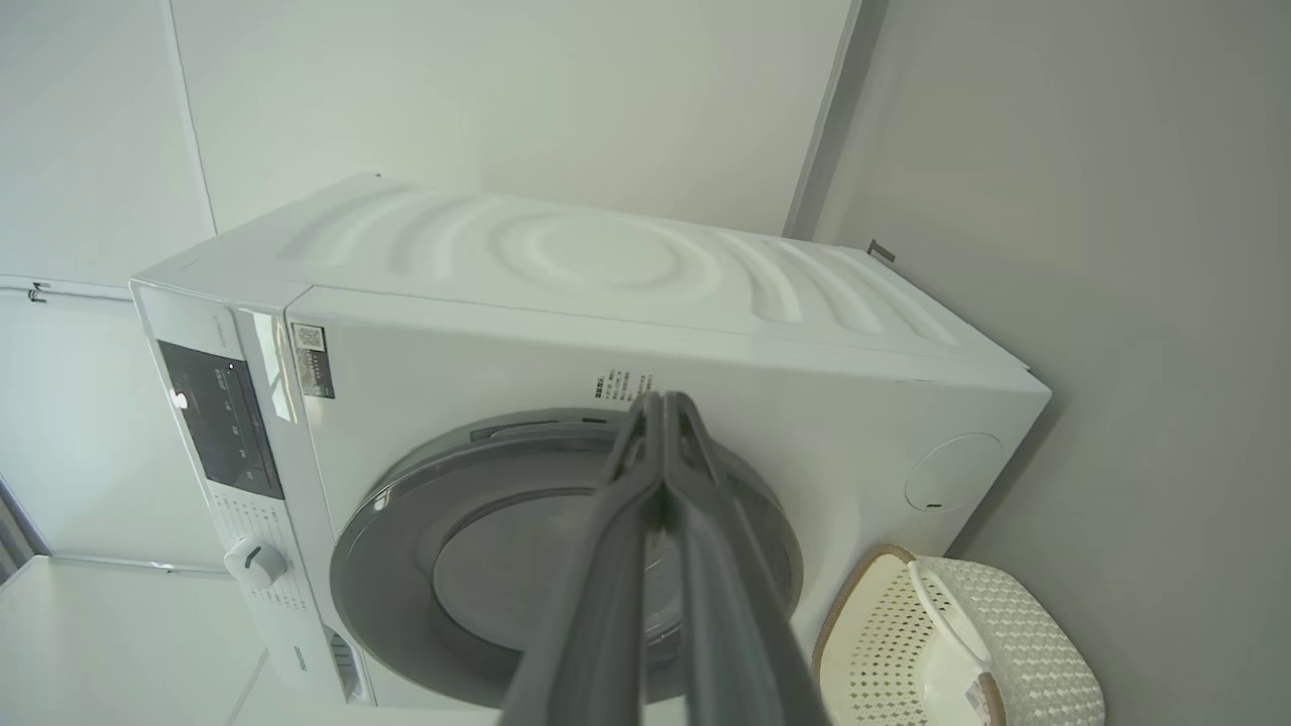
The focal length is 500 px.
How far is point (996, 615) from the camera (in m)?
0.410
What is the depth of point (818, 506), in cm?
50.2
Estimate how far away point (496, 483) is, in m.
0.403
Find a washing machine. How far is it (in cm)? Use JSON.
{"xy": [415, 336], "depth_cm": 34.8}
